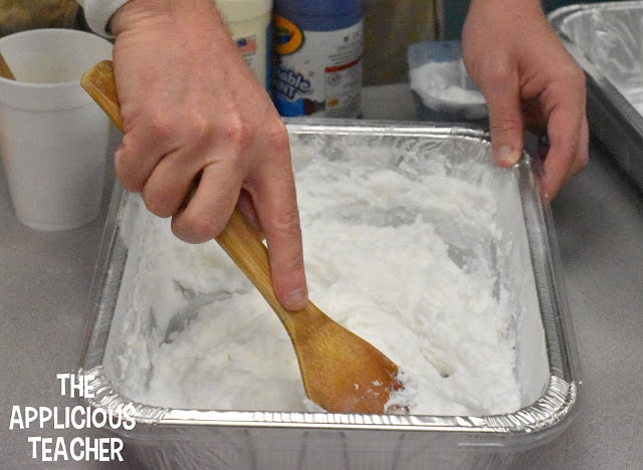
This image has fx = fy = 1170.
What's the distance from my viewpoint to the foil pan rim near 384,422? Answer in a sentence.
Relative to the camera, the foil pan rim near 384,422 sits at a depth of 610 mm.
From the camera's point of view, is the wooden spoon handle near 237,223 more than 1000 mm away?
No.
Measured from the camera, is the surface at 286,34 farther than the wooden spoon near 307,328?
Yes.
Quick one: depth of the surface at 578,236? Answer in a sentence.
Measured from the camera, the surface at 578,236 is 866 mm away.
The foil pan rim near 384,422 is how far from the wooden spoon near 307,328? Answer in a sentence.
Between the wooden spoon near 307,328 and the foil pan rim near 384,422, the distance is 110 mm.
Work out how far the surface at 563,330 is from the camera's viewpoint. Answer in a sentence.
Along the camera's viewing axis, the surface at 563,330 is 677 mm out.
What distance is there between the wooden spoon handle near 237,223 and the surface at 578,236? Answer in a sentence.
The distance of the wooden spoon handle near 237,223 from the surface at 578,236 is about 303 mm.
